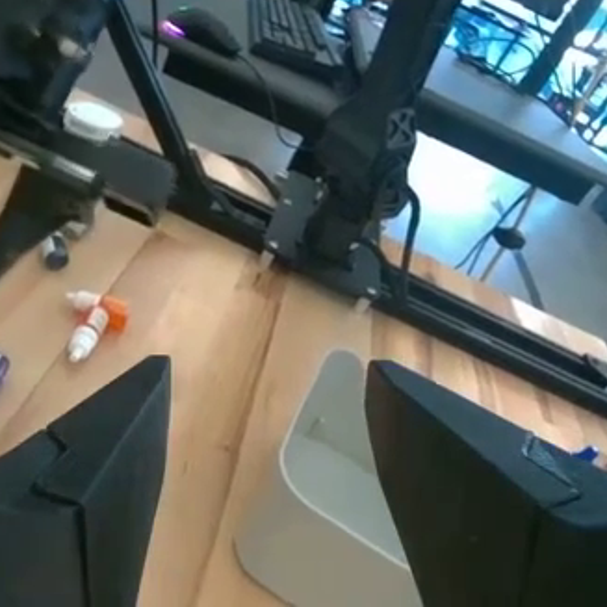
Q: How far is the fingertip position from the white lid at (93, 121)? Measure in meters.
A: 0.405 metres
